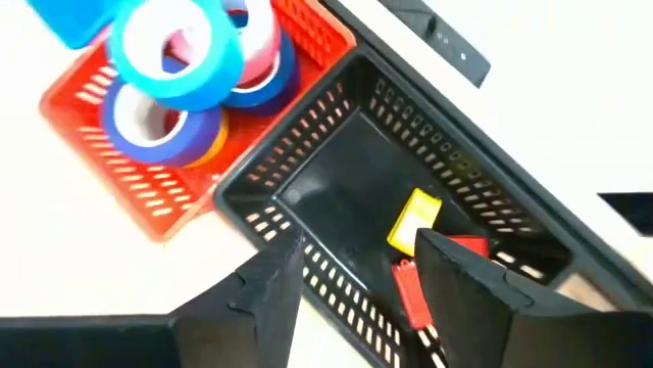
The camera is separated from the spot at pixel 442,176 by 203 millimeters.
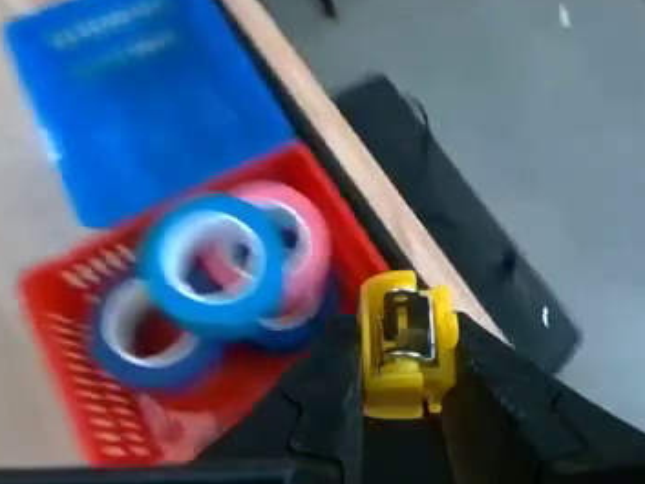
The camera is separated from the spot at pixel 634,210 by 1297 millimeters.
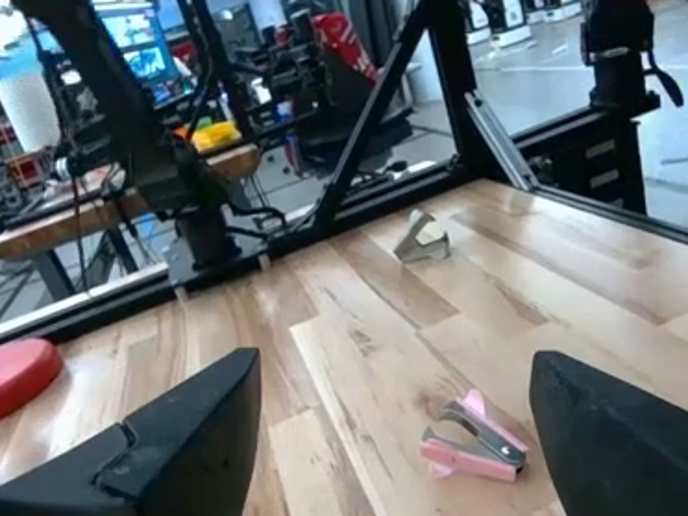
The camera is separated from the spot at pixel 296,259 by 746 millimeters.
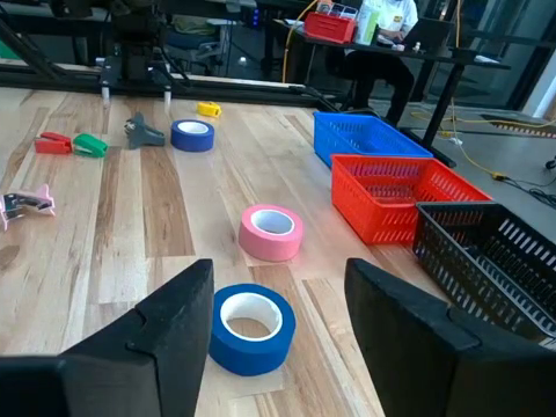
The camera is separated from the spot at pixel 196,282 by 85 millimeters.
